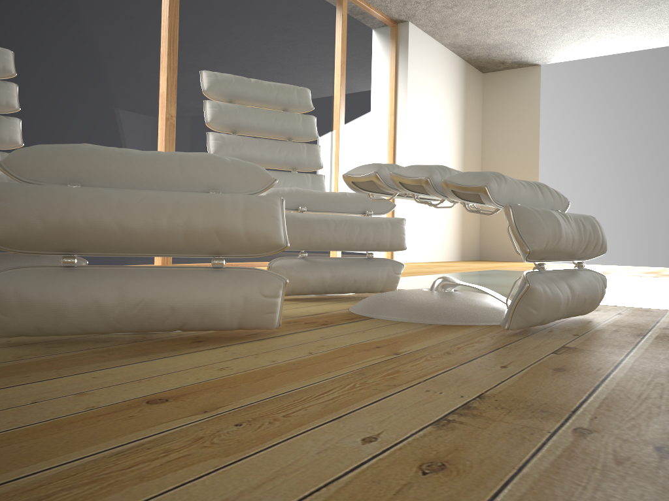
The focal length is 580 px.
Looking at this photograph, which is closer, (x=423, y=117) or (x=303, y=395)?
(x=303, y=395)

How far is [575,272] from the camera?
158cm

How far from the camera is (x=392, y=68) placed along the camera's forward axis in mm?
5842

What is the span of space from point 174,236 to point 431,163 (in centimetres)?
544

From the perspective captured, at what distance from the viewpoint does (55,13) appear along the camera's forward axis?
294cm

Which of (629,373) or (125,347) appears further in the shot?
(125,347)

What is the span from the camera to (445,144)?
21.7ft

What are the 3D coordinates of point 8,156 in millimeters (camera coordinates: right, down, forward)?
(-642, -186, 1138)

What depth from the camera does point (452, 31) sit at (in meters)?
6.06

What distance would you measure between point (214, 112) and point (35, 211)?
158 centimetres

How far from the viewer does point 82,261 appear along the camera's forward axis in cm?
183

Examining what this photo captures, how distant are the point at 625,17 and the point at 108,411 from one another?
20.6 feet

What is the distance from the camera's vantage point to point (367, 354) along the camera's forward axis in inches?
42.1

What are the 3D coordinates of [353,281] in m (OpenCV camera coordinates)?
(0.07, 0.11, 2.07)

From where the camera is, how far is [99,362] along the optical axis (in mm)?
944

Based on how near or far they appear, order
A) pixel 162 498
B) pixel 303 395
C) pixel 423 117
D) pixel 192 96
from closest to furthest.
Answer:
pixel 162 498 → pixel 303 395 → pixel 192 96 → pixel 423 117

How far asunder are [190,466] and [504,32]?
6366 millimetres

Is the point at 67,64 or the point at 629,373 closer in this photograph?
the point at 629,373

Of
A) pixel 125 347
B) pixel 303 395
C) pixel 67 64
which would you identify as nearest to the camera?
pixel 303 395

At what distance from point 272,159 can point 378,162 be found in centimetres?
318

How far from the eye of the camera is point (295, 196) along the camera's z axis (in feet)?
6.68

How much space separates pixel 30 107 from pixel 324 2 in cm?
283

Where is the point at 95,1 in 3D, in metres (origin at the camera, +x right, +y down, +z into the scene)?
(-1.30, -1.36, 3.12)
